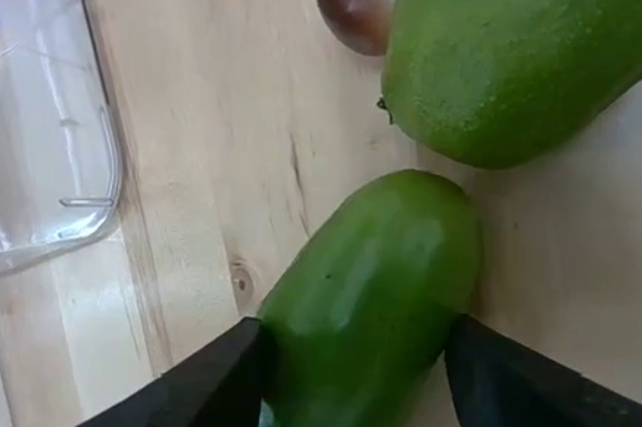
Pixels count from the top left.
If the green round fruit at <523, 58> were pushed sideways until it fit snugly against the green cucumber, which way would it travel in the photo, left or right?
left
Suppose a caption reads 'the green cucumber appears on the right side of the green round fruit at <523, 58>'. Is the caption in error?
yes
